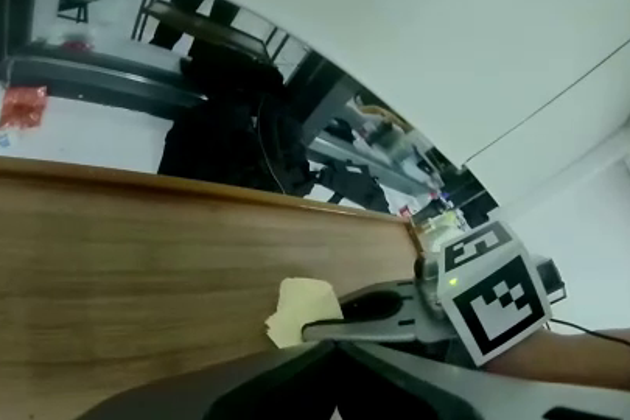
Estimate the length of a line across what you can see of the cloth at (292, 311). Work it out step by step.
Real span ≈ 7.0 cm
Edge pixels: (266, 329), (332, 285)
Apparent span = sqrt((332 - 266)^2 + (329 - 285)^2) = 79 px
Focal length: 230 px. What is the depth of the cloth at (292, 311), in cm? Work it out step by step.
Depth = focal length * real span / apparent span = 230 * 7.0 / 79 = 20.4 cm
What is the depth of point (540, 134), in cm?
103.1
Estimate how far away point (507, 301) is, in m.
0.12
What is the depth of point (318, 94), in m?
0.62
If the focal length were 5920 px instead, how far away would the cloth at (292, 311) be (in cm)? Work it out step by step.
Depth = focal length * real span / apparent span = 5920 * 7.0 / 79 = 524.6 cm
